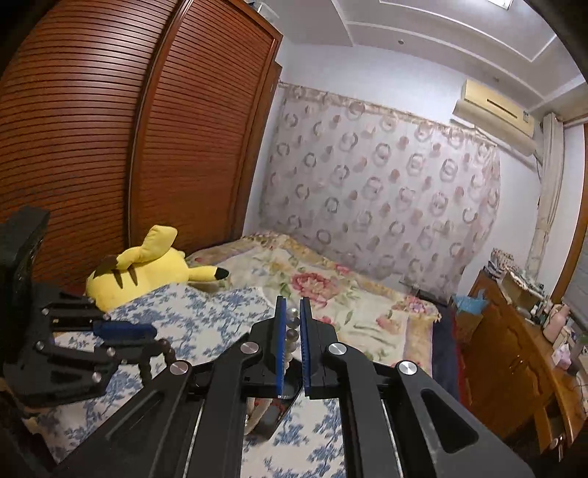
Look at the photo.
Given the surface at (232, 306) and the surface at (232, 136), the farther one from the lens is the surface at (232, 136).
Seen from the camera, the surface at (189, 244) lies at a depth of 116.8 centimetres.
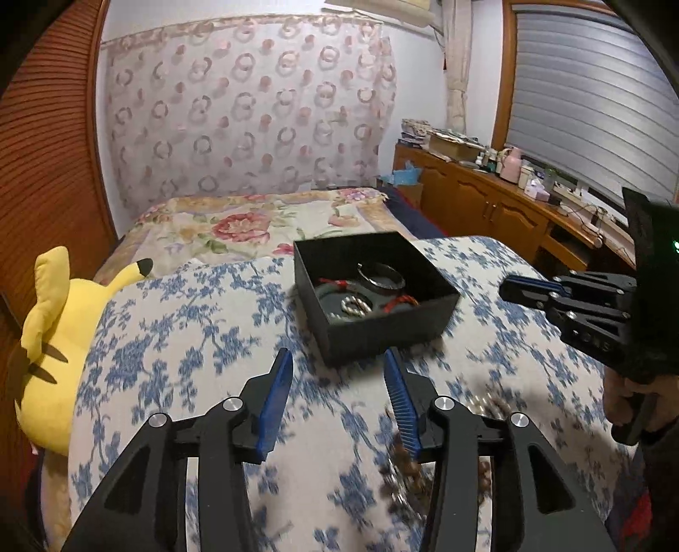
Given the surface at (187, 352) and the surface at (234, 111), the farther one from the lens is the surface at (234, 111).
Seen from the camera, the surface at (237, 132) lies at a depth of 157.7 centimetres.
